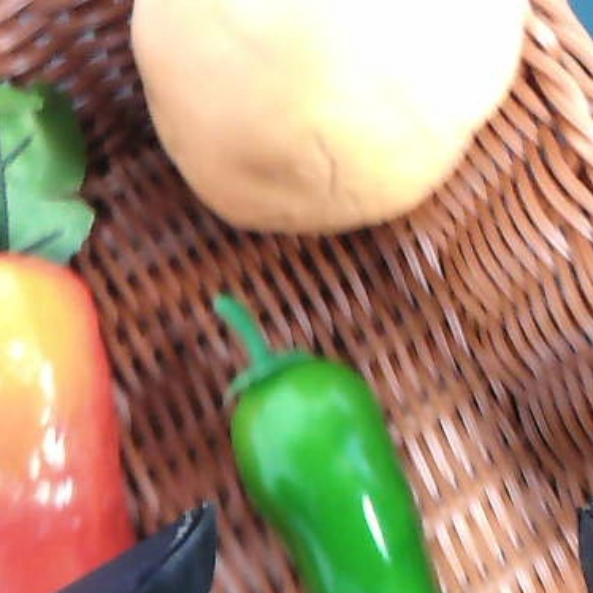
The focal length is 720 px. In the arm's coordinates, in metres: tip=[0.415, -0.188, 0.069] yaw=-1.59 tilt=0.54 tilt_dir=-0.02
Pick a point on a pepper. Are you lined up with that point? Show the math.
Pepper: at (343, 555)
Spot straight below the gripper: (400, 525)
Offset right in the picture ≈ -0.012 m
Offset up in the picture ≈ -0.006 m
Picture right, in the arm's axes = (cos(yaw), sin(yaw)) = (cos(-1.59), sin(-1.59)) = (-0.019, -1.000)
Picture up, in the arm's axes = (-sin(yaw), cos(yaw)) = (1.000, -0.019)
Move = offset right * picture right + offset up * picture up = -0.012 * (-0.019, -1.000) + (-0.006) * (1.000, -0.019) = (-0.006, 0.012) m
Target = tip + move = (0.415, -0.188) + (-0.006, 0.012) = (0.409, -0.176) m
Distance to move = sqrt((-0.006)^2 + 0.012^2) = 0.013 m
Lined up (within 0.02 m)? 0.013 < 0.02, so yes
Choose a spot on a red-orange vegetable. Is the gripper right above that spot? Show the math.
Red-orange vegetable: at (10, 430)
Spot straight below the gripper: (400, 525)
Offset right in the picture ≈ -0.075 m
Offset up in the picture ≈ 0.019 m
Picture right, in the arm's axes = (cos(yaw), sin(yaw)) = (cos(-1.59), sin(-1.59)) = (-0.019, -1.000)
Picture up, in the arm's axes = (-sin(yaw), cos(yaw)) = (1.000, -0.019)
Move = offset right * picture right + offset up * picture up = -0.075 * (-0.019, -1.000) + 0.019 * (1.000, -0.019) = (0.020, 0.075) m
Target = tip + move = (0.415, -0.188) + (0.020, 0.075) = (0.435, -0.113) m
Distance to move = sqrt(0.020^2 + 0.075^2) = 0.078 m
Lined up (within 0.02 m)? 0.078 >= 0.02, so no
